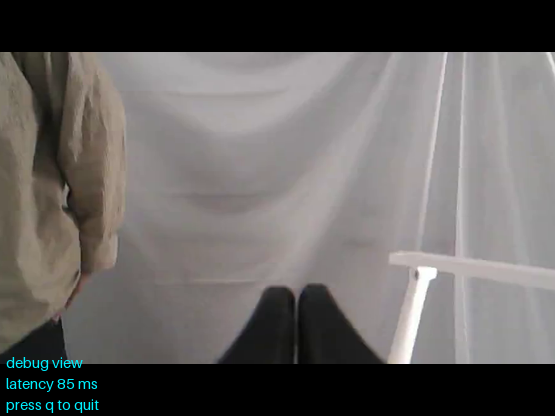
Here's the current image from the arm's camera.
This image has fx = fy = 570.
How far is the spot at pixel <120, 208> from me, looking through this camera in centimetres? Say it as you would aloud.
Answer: One hundred twenty-two centimetres
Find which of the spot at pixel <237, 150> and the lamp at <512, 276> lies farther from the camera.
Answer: The spot at pixel <237, 150>
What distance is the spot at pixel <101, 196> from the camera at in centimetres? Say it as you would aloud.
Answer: One hundred sixteen centimetres
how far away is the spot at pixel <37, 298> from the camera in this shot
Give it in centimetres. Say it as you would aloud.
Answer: One hundred three centimetres
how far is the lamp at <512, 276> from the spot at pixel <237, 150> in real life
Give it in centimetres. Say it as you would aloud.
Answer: One hundred thirteen centimetres
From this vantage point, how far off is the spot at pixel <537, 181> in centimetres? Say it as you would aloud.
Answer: One hundred forty-five centimetres
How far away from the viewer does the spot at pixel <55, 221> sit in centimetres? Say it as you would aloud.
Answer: One hundred eleven centimetres
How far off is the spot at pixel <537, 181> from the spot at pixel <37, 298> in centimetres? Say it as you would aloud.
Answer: One hundred nineteen centimetres
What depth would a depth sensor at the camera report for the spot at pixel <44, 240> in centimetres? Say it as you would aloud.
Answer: One hundred eight centimetres
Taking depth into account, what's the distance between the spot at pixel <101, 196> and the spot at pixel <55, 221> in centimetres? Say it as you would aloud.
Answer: Ten centimetres
